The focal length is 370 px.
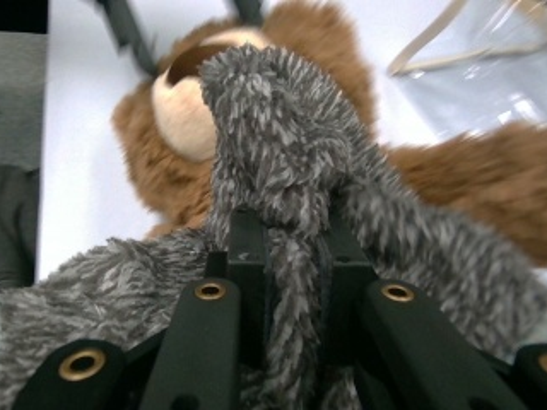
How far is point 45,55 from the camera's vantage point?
134.0 centimetres

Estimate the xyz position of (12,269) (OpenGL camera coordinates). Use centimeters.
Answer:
(-22.7, -5.6, -30.5)

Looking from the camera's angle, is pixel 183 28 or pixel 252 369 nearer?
pixel 252 369

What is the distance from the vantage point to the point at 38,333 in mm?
77

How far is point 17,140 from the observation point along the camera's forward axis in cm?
109.7

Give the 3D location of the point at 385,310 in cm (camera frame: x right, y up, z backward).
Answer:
(1.9, -1.8, -6.7)

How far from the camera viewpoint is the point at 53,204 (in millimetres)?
232

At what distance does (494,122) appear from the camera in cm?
32.7

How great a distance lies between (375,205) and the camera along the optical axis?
94 millimetres

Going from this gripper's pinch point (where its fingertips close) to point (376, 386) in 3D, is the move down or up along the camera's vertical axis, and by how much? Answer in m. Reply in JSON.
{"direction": "down", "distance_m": 0.026}

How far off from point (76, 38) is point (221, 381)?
1.248ft

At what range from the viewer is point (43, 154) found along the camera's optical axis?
254mm

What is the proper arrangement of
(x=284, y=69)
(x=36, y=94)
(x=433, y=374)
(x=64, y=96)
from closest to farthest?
(x=433, y=374), (x=284, y=69), (x=64, y=96), (x=36, y=94)

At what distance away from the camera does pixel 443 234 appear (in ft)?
0.300

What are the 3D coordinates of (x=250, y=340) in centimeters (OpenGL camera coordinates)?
(-0.5, -2.8, -7.6)

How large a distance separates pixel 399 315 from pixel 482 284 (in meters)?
0.035

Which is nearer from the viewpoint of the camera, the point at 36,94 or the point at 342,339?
the point at 342,339

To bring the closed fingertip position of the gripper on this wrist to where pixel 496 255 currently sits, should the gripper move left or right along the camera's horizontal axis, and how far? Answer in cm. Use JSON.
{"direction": "right", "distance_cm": 5.2}

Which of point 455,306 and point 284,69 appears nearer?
point 455,306

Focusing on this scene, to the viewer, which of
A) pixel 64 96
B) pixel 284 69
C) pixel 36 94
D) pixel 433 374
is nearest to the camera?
pixel 433 374

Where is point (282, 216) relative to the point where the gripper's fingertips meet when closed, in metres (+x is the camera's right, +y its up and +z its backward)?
(0.002, 0.004, 0.025)

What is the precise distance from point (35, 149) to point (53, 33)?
0.915 m

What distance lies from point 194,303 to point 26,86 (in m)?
1.515

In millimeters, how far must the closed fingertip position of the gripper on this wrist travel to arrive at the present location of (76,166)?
199

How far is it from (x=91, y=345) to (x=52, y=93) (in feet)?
0.984

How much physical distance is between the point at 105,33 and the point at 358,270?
0.367 meters

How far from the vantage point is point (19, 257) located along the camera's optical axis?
1.039 feet
